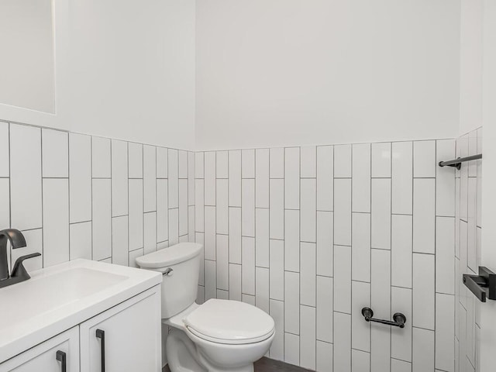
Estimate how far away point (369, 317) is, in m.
1.428
